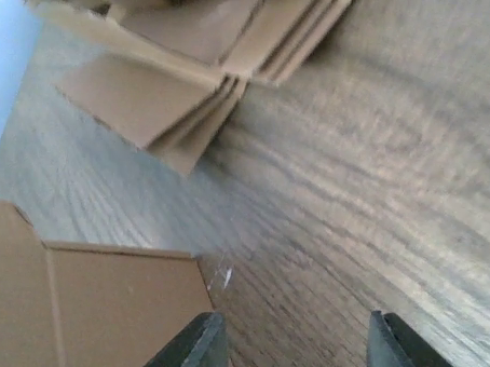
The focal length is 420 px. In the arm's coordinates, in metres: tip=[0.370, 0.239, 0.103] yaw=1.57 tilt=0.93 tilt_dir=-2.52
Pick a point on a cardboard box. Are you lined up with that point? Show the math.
Cardboard box: pixel (56, 323)
Where the gripper would land, going straight down: (443, 323)
Error right in the picture ≈ -0.132 m
Error up in the picture ≈ -0.001 m
Picture right, in the arm's axes = (cos(yaw), sin(yaw)) = (cos(1.57), sin(1.57)) = (0.001, 1.000)
Picture up, in the arm's axes = (-sin(yaw), cos(yaw)) = (-1.000, 0.001)
Move = error right * picture right + error up * picture up = -0.132 * (0.001, 1.000) + (-0.001) * (-1.000, 0.001) = (0.001, -0.132) m
Goal = tip + move = (0.370, 0.239) + (0.001, -0.132) = (0.371, 0.107) m
Length of the move = sqrt(0.001^2 + (-0.132)^2) = 0.132 m
Lined up (within 0.02 m)? 0.132 >= 0.02, so no
